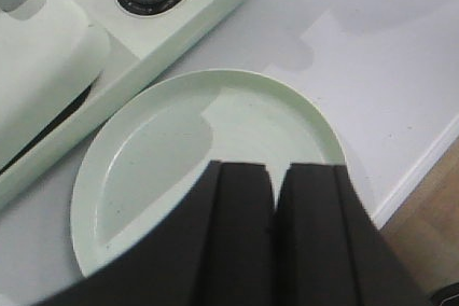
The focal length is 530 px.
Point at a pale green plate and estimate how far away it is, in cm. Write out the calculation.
Location: (182, 139)
Edge pixels: (71, 200), (311, 102)
Size in the image = √((311 - 71)² + (200 - 102)²) = 259 px
Real size ≈ 17.4 cm
Distance from the camera = focal length · real size / size in the image = 530 · 17.4 / 259 = 35.6 cm
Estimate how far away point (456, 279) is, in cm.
110.5
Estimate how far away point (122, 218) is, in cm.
35.7
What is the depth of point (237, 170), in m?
0.112
